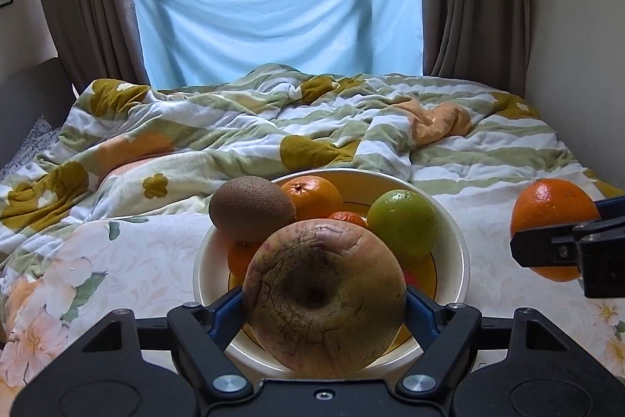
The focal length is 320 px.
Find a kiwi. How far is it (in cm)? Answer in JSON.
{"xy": [249, 207], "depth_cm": 20.4}
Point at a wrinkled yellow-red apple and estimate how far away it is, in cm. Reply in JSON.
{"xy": [323, 287], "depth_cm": 11.4}
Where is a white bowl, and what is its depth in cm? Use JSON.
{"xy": [359, 186], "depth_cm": 28.7}
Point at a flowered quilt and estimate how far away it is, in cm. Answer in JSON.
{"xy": [103, 225], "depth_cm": 31.6}
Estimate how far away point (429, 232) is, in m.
0.22
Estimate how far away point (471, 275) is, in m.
0.23
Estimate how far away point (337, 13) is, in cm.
116.1
